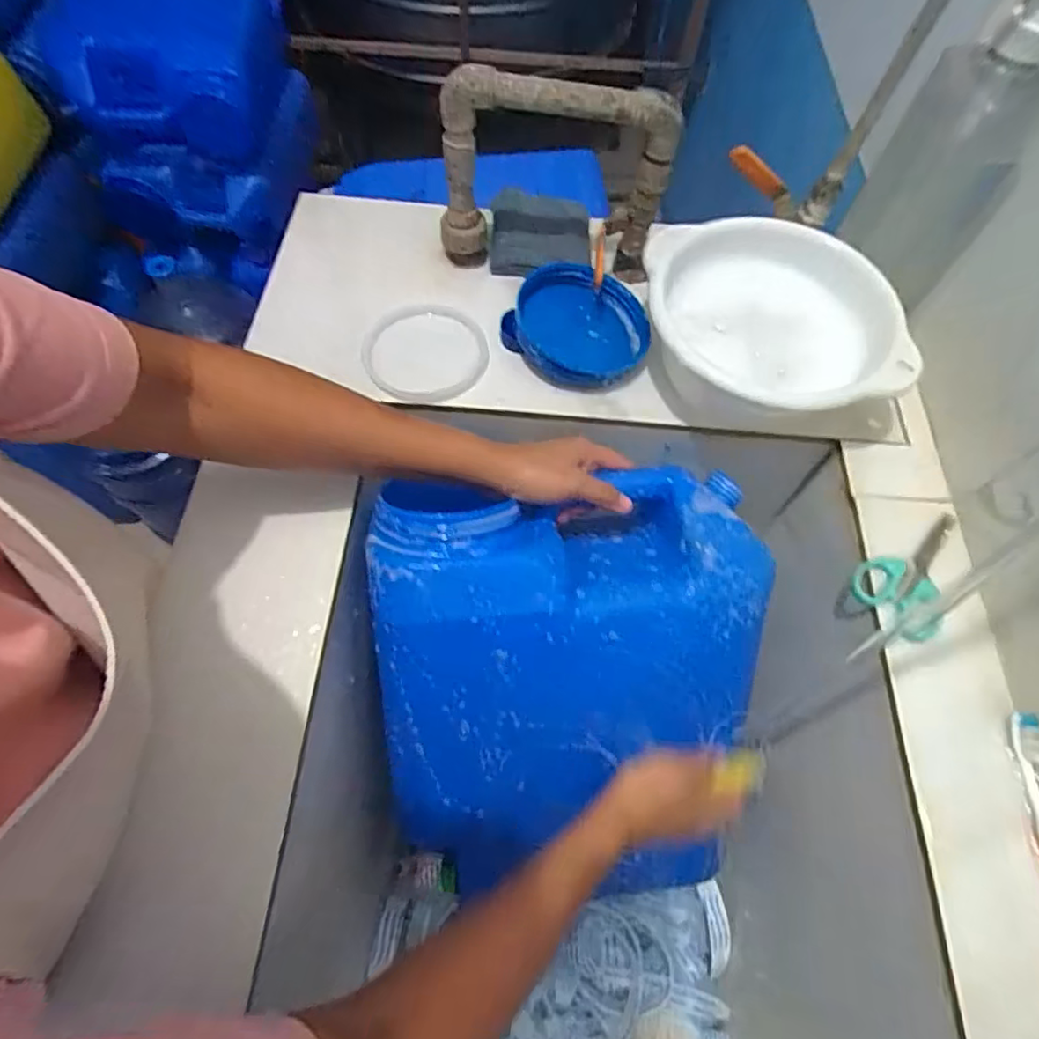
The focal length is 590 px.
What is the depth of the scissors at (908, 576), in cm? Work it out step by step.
Opposite edges: (954, 514), (850, 657)
Actual size parallel to the image plane ≈ 13.7 cm
Size in the image = √((954 - 850)² + (657 - 514)²) = 177 px
Depth = focal length · actual size / size in the image = 590 · 13.7 / 177 = 45.7 cm
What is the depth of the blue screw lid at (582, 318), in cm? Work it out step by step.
Opposite edges: (514, 325), (649, 325)
Actual size parallel to the image plane ≈ 12.4 cm
Size in the image = 649 - 514 = 135 px
Depth = focal length · actual size / size in the image = 590 · 12.4 / 135 = 54.2 cm
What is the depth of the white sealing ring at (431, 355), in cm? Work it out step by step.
Opposite edges: (361, 355), (489, 355)
Actual size parallel to the image plane ≈ 11.8 cm
Size in the image = 489 - 361 = 128 px
Depth = focal length · actual size / size in the image = 590 · 11.8 / 128 = 54.4 cm
